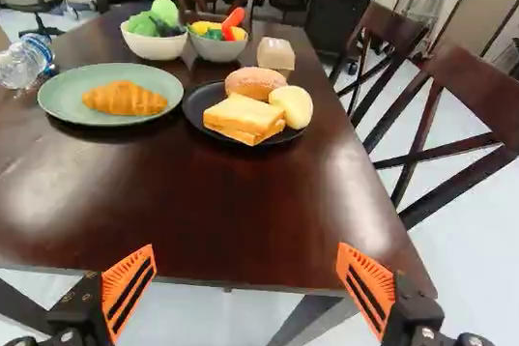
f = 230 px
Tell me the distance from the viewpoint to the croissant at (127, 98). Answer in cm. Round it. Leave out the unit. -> 40
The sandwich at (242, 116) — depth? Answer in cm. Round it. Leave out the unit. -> 37
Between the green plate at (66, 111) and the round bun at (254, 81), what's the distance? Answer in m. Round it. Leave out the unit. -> 0.35
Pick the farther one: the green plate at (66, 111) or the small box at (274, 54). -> small box
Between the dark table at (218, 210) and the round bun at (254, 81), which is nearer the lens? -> dark table
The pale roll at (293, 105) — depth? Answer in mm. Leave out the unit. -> 426
